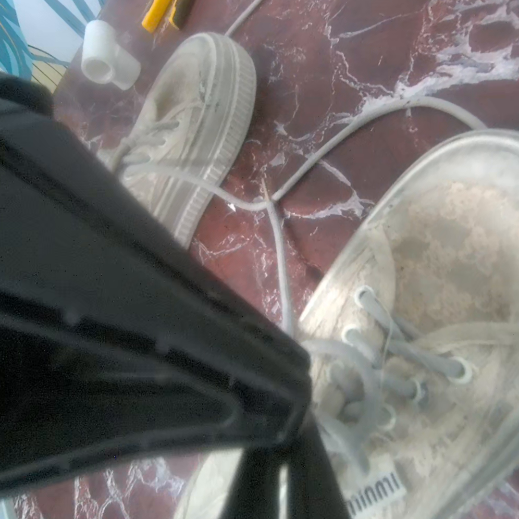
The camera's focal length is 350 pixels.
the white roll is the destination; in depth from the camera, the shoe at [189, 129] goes farther
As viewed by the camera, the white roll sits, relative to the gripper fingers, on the left.
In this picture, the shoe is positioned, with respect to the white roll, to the right.
